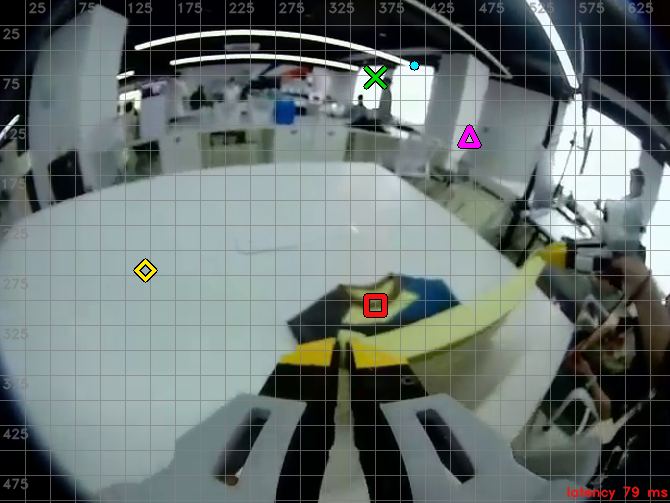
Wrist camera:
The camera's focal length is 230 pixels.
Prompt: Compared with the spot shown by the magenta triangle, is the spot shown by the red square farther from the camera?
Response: no

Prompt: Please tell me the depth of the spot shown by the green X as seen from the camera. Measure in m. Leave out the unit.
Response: 5.06

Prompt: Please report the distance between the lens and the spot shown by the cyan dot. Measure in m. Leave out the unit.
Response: 4.09

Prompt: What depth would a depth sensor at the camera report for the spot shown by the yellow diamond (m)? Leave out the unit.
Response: 0.37

